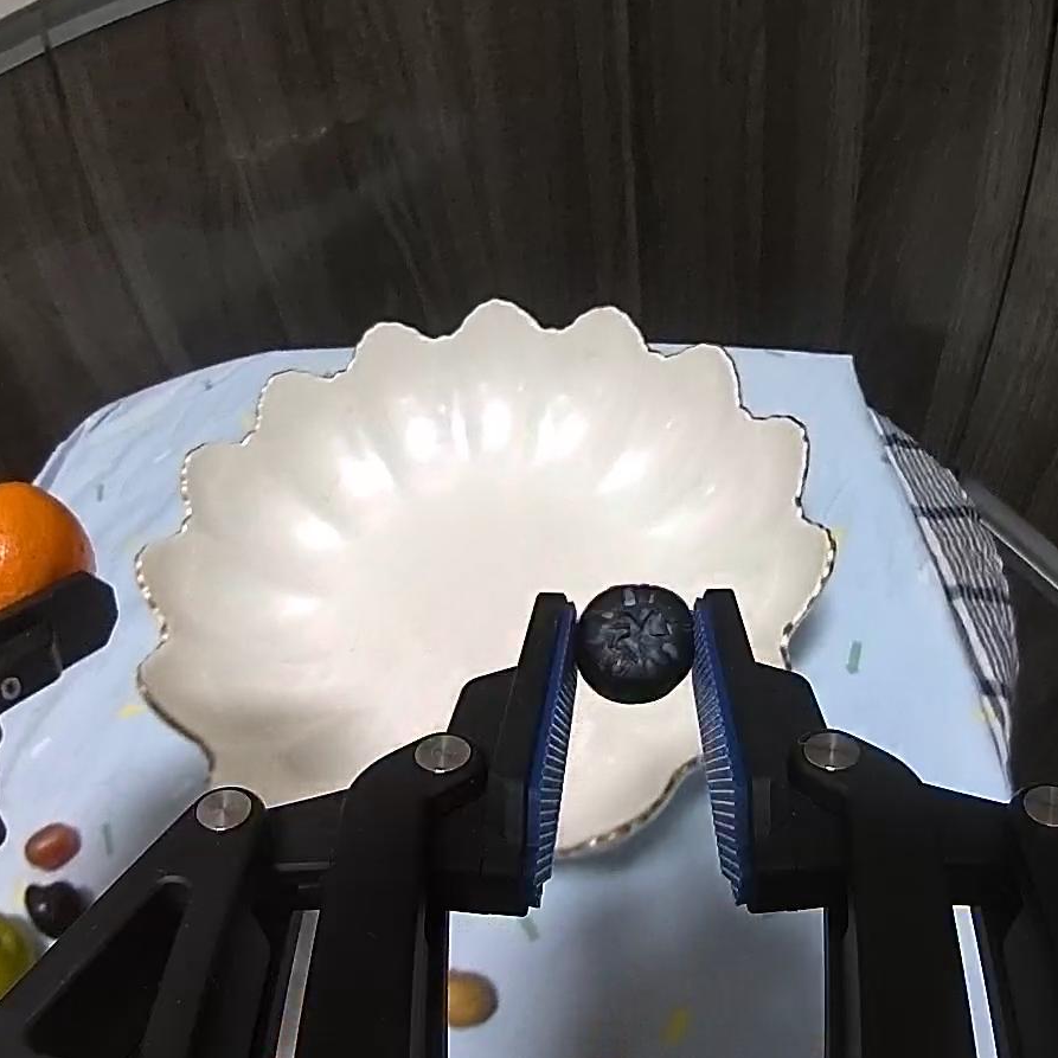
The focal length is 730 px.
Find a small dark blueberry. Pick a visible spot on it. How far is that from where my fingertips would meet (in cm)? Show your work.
Where the fingertips would meet: at (637, 621), depth ≈ 12.9 cm
Small dark blueberry: at (636, 640), depth ≈ 11.5 cm
Forward = object depth - fingertip depth = 11.5 - 12.9 = -1.4 cm
Right of the fingertips ≈ 0.0 cm
Down from the fingertips ≈ -0.1 cm
Straight-line distance = √(forward² + right² + down²) = √((-1.4)² + 0.0² + (-0.1)²) = 1.4 cm
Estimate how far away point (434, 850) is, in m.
0.07
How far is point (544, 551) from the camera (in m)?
0.34
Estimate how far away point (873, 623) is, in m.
0.30
